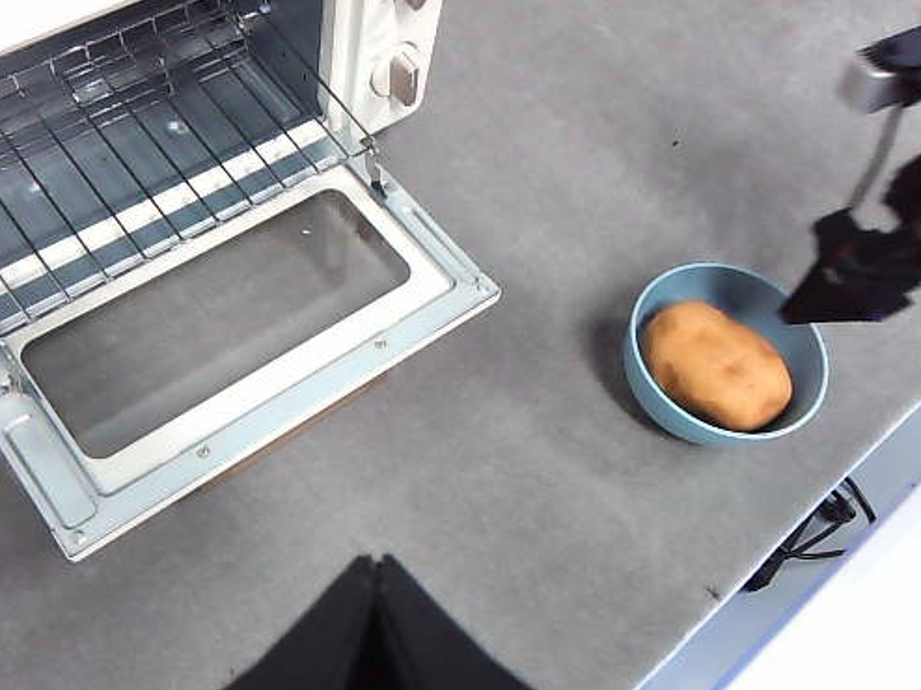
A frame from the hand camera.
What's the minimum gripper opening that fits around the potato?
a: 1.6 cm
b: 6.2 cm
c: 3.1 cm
b
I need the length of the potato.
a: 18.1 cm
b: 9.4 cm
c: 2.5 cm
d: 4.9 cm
b
